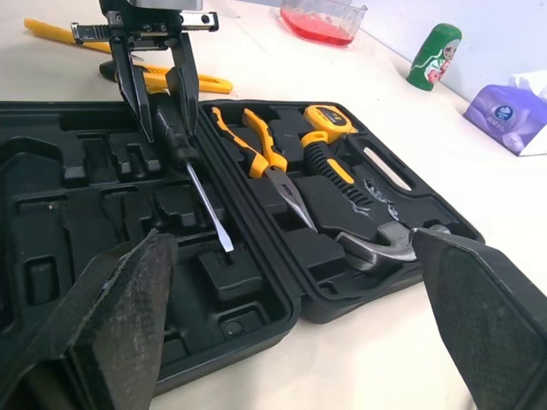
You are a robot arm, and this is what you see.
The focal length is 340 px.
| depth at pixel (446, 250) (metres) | 0.08 |
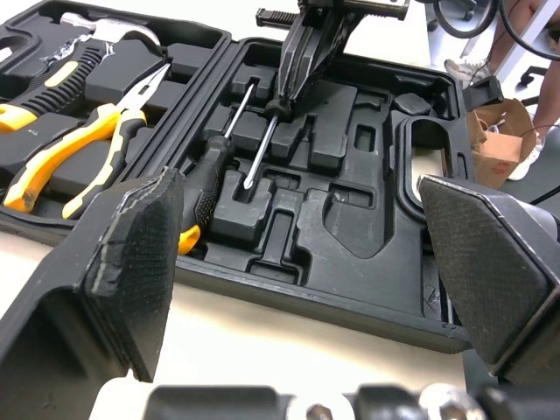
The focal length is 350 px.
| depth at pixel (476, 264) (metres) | 0.08 |
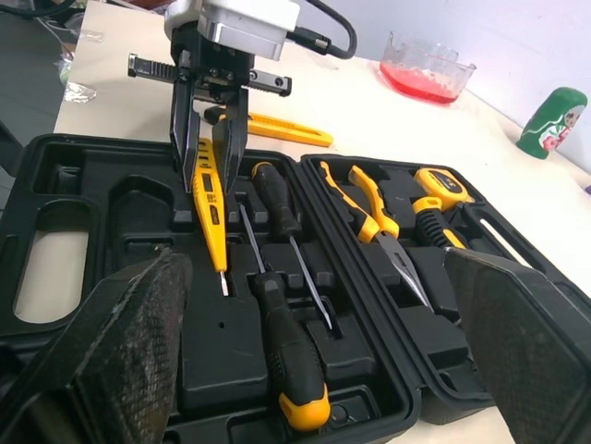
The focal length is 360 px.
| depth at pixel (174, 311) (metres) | 0.08 |
